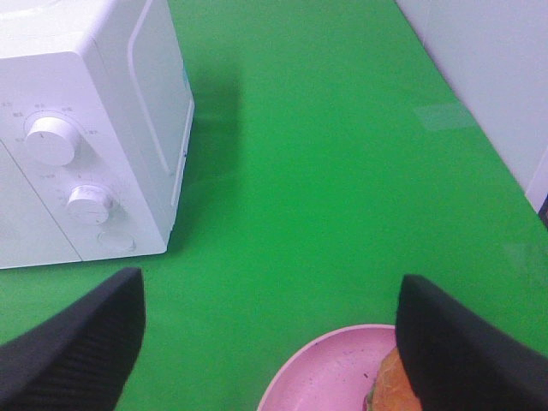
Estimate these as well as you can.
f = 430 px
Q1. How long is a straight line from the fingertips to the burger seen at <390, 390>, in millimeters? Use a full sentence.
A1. The distance from the fingertips to the burger seen at <390, 390> is 195 mm.

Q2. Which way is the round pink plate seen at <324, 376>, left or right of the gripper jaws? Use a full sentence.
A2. For alignment with the round pink plate seen at <324, 376>, the direction of travel is right.

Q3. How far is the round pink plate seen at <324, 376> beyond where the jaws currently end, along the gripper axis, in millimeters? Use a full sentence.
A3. In the gripper's forward direction, the gap from the tips to the round pink plate seen at <324, 376> measures 183 mm.

